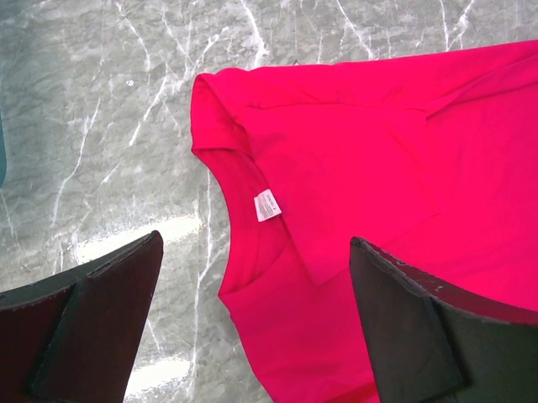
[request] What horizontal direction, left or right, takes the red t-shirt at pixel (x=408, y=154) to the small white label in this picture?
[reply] left
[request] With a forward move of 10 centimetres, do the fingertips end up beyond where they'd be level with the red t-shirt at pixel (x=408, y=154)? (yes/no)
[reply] No
